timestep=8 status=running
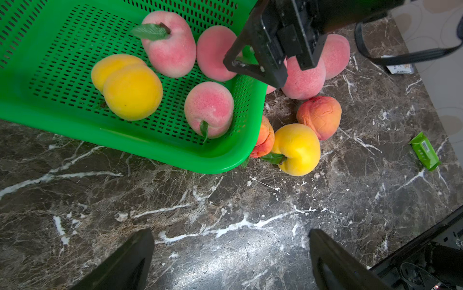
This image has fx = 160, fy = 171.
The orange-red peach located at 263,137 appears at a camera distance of 9.7 inches.
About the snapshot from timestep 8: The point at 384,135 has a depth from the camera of 15.6 inches.
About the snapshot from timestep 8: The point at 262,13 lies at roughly 5.0 inches from the camera.
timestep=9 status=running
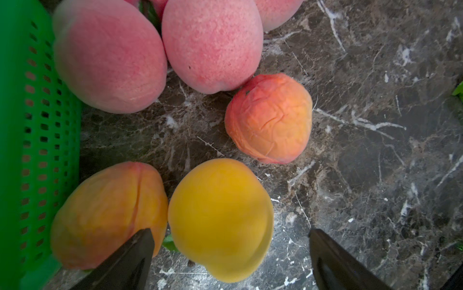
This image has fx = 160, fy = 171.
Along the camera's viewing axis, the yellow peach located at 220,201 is 4.0 inches out.
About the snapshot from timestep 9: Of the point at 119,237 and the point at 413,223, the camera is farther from the point at 413,223.
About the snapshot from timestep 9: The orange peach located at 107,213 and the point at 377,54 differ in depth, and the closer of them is the orange peach located at 107,213.
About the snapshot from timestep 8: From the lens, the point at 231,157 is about 7.5 inches away.
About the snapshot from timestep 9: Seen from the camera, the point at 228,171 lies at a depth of 4.4 inches.
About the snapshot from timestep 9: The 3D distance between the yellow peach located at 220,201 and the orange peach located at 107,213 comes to 2.7 inches.
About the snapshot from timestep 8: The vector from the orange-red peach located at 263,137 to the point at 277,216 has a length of 5.6 inches.
